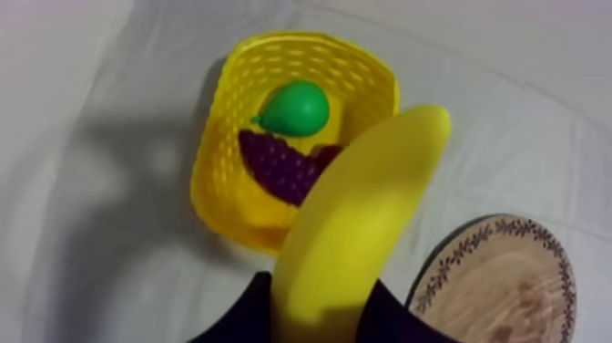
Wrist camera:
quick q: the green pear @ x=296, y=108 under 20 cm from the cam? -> No.
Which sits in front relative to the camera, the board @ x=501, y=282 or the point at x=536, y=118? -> The board @ x=501, y=282.
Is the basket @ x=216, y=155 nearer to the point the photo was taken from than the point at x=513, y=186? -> Yes.
